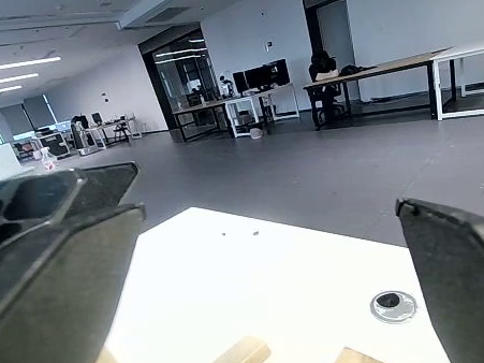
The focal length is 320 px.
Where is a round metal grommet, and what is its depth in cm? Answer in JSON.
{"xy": [394, 307], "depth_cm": 35.4}
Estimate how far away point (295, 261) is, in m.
0.48
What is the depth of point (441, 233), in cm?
7.8
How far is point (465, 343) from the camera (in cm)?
7.1
